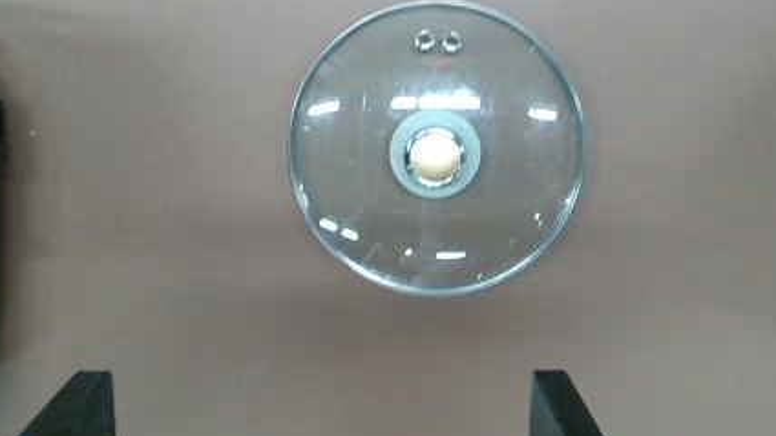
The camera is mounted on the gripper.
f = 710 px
Could you tell me whether the lid @ <439, 157> would fit into a gap 14 cm wide? No.
